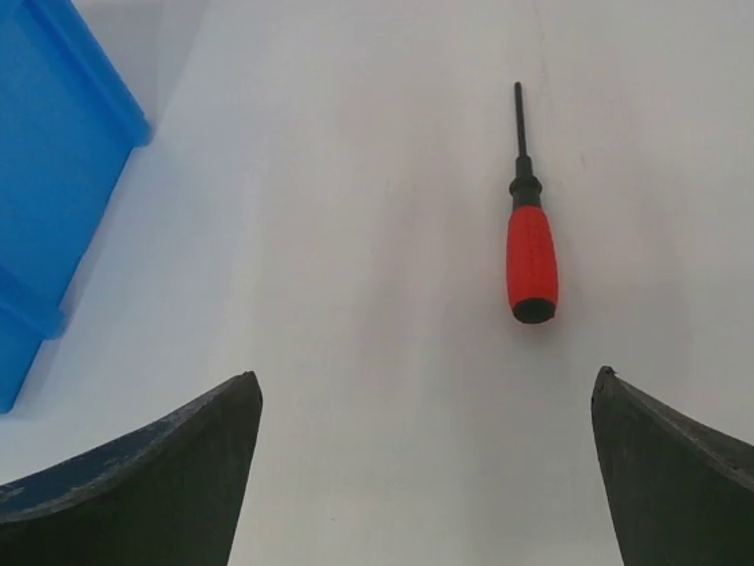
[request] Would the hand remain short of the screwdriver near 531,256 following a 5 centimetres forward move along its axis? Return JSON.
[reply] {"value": true}
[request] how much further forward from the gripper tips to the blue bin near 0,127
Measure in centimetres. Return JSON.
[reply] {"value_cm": 15.6}
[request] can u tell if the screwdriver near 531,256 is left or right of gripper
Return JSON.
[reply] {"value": "right"}
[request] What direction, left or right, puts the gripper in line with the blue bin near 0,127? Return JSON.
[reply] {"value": "left"}
